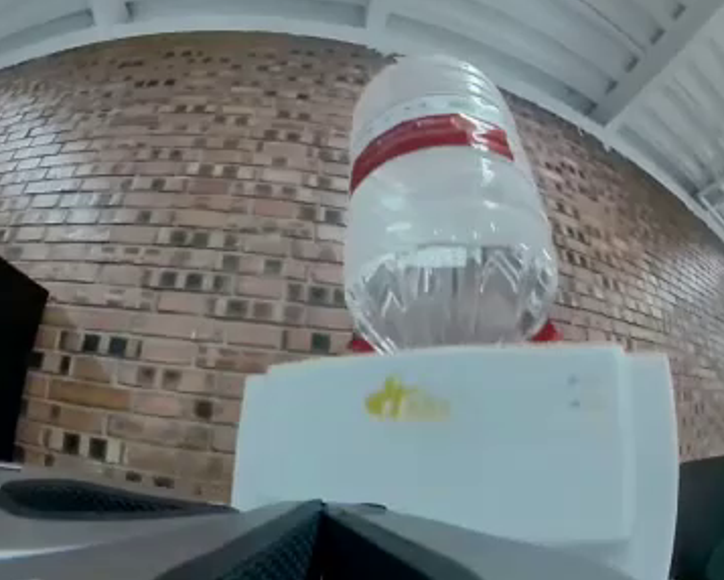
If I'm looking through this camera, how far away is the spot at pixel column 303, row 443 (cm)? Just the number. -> 19
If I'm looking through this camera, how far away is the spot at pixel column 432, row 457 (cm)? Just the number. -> 15
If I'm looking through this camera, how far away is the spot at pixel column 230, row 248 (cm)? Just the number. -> 72
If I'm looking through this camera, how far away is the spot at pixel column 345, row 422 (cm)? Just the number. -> 18
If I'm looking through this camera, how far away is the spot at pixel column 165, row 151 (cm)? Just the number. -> 80
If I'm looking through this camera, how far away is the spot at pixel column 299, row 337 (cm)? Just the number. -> 67
